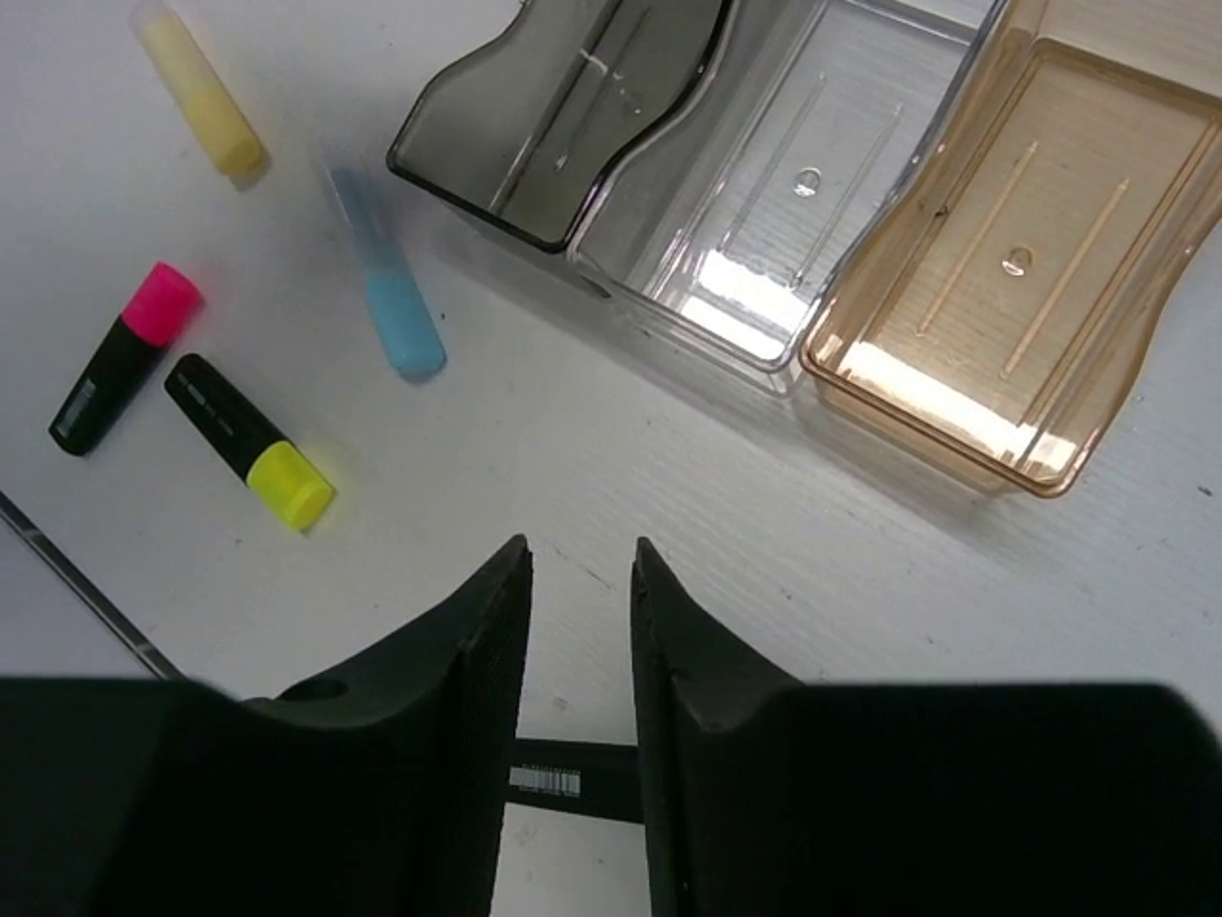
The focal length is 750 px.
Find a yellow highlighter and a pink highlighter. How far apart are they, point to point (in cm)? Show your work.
Yellow highlighter: at (214, 115), depth ≈ 35.0 cm
Pink highlighter: at (167, 297), depth ≈ 35.3 cm
Gap across the image ≈ 8.9 cm
Depth gap = 35.3 − 35.0 = 0.3 cm
Distance = √(gap across the image² + depth gap²) = √(8.9² + 0.3²) = 8.9 cm
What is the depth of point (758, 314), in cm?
28.5
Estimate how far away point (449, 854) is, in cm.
7.9
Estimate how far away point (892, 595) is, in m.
0.26
